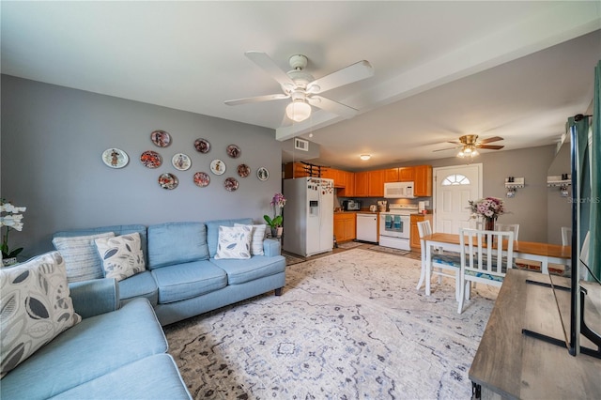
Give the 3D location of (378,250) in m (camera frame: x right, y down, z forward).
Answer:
(1.90, 1.22, 5.15)

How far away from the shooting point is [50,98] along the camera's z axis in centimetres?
216

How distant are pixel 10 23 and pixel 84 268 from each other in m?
1.85

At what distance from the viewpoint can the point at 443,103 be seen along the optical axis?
2449mm

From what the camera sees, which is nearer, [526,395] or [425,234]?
[526,395]

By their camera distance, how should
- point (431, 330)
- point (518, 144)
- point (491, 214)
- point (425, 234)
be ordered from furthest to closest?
point (518, 144) > point (425, 234) > point (491, 214) > point (431, 330)

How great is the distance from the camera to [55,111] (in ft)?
7.16

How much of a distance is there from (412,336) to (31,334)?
2.48 metres

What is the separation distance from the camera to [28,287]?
3.44 ft

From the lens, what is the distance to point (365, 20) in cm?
138

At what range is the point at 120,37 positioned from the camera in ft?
5.08

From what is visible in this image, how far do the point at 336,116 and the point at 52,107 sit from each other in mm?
3031

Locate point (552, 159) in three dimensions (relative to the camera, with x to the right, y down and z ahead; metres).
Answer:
(4.55, -0.74, 3.83)

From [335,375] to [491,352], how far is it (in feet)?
3.52

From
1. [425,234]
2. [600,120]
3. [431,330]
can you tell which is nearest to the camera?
[600,120]

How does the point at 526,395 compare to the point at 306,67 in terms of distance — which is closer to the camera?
the point at 526,395

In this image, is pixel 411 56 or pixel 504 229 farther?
pixel 504 229

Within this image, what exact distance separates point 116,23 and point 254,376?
2576 millimetres

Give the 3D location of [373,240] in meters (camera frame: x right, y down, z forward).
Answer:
(2.01, 1.13, 5.88)

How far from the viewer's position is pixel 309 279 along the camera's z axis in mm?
3209

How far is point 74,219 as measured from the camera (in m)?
2.25

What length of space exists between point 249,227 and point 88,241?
1559mm

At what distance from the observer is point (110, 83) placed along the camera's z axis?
7.09ft
